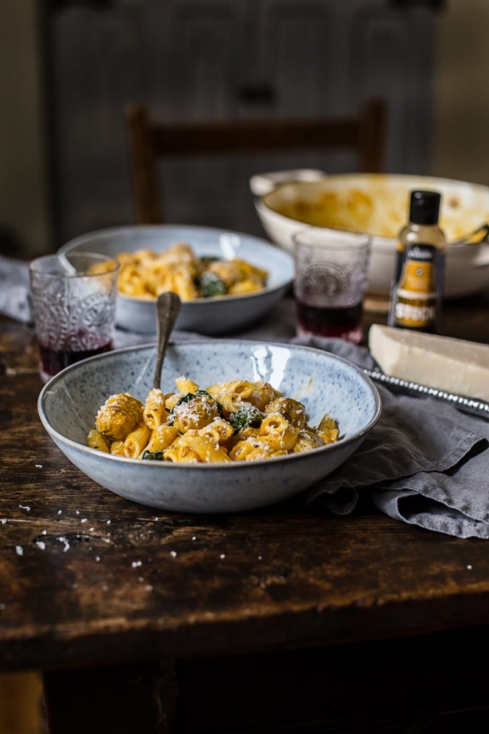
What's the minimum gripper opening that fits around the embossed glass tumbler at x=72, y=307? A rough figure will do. 64 millimeters
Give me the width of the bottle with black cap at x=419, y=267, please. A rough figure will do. 39 millimeters
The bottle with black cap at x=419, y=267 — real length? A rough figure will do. 110 millimeters
